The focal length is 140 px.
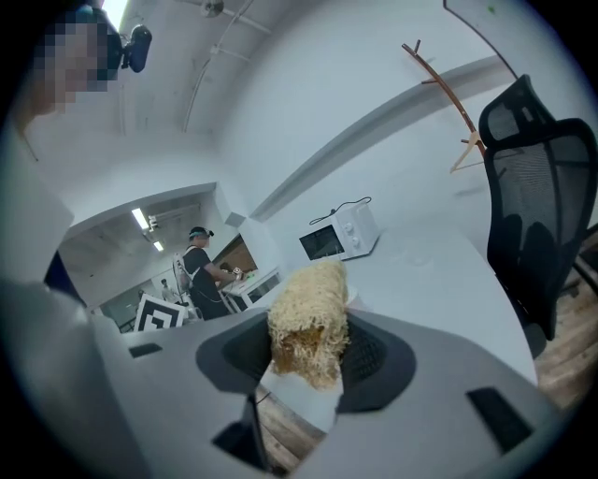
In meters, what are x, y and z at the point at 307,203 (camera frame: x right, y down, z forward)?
(0.039, -0.320, 1.348)

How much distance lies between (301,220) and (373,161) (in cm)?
87.1

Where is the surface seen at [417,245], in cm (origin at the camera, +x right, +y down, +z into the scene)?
(46.0, 3.7, 48.2)

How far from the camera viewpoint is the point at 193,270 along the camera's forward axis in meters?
1.101

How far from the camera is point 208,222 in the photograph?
10.133ft

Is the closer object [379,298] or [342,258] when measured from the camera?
[379,298]

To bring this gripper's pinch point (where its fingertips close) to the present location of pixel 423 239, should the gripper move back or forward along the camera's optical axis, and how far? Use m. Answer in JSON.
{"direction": "forward", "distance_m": 0.381}

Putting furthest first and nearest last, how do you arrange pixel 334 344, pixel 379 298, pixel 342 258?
pixel 342 258 > pixel 379 298 > pixel 334 344

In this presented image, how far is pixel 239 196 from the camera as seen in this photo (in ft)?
5.826

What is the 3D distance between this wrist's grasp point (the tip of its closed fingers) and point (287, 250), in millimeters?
1702

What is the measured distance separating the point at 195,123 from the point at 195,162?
691mm

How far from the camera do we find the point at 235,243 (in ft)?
8.266

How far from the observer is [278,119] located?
1045 mm

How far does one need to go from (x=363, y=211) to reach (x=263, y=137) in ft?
4.046

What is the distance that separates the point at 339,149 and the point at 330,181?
272 mm

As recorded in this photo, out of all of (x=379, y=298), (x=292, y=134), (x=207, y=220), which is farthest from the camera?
(x=207, y=220)

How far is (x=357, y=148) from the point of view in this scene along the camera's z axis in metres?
0.895

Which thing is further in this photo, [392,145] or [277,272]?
[277,272]

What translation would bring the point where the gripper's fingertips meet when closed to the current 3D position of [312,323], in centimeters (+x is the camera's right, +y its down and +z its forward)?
(1.2, -0.2, -3.1)

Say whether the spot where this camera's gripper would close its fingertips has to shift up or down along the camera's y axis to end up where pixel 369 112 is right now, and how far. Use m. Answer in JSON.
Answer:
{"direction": "up", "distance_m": 0.805}

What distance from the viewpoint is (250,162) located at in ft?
4.718

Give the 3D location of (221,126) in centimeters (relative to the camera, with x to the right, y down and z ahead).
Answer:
(-118.6, -158.5, 156.4)

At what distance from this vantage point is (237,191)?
176.6 centimetres

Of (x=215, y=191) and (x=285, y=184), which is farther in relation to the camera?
(x=215, y=191)

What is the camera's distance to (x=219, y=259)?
3550mm

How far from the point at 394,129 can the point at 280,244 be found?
1658 mm

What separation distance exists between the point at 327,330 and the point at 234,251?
296.5 centimetres
